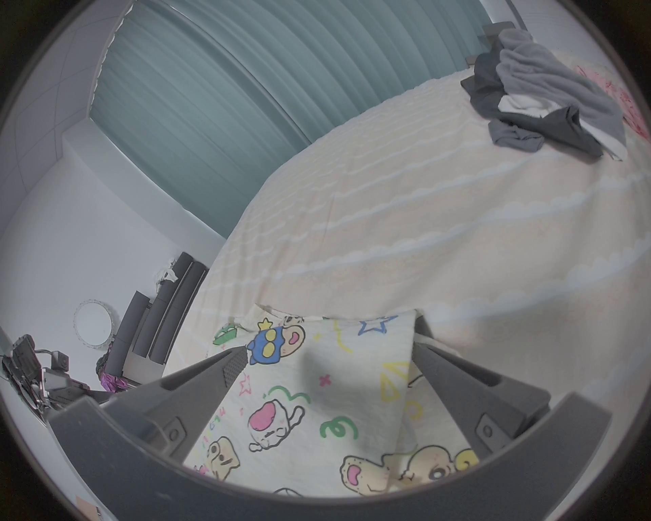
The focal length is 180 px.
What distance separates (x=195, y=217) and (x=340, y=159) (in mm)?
2131

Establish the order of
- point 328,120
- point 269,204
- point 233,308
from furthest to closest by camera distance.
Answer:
1. point 328,120
2. point 269,204
3. point 233,308

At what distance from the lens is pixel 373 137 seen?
1.361ft

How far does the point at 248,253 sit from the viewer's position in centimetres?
43.7

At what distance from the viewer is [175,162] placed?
124.6cm

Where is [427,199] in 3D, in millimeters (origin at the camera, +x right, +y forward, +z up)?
(119, 181, 71)

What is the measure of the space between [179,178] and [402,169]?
6.972 ft

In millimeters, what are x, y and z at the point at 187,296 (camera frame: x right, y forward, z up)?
(-1501, 1575, -393)

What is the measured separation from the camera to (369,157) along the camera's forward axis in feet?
1.129

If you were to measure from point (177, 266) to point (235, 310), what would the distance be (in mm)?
1938

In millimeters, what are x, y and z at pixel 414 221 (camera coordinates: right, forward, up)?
(97, 176, 42)

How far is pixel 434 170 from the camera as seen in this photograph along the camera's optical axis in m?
0.199

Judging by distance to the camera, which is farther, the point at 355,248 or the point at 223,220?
the point at 223,220

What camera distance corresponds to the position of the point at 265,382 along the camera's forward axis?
107mm

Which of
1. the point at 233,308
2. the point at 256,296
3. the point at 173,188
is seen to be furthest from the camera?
the point at 173,188

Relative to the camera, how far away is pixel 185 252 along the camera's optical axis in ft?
5.535

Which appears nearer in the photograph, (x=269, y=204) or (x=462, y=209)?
(x=462, y=209)

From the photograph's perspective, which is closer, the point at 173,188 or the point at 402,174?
the point at 402,174

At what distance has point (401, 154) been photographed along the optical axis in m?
0.274

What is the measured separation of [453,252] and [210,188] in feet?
6.600

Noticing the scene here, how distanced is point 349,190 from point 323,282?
7.37 inches

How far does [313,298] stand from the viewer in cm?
20.3

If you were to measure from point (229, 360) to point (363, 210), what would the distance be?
23.2 centimetres
